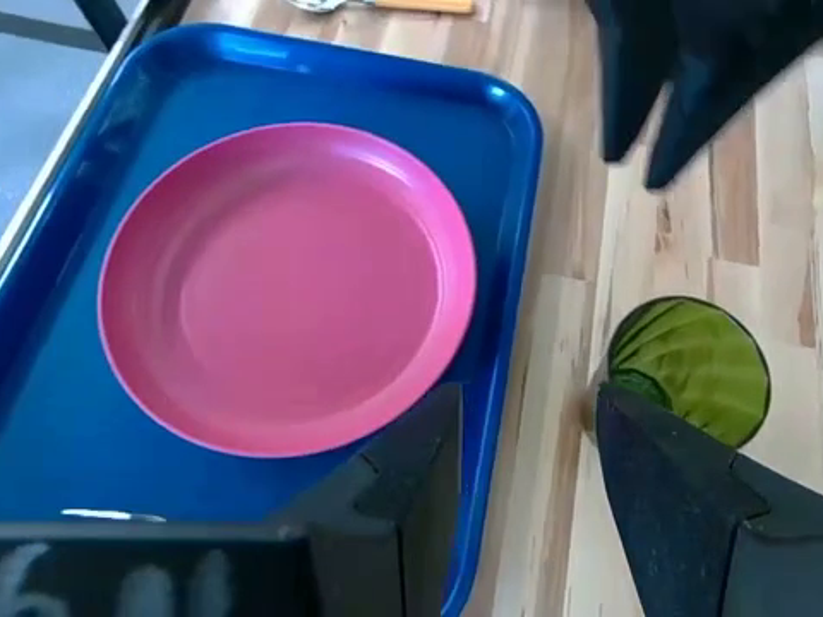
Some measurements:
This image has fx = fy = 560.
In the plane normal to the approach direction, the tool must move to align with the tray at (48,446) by 30.0 centimeters to the left and 15.1 centimeters down.
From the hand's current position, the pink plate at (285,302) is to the left.
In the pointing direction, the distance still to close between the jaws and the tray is 21.3 centimeters.
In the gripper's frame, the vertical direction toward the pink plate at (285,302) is down.
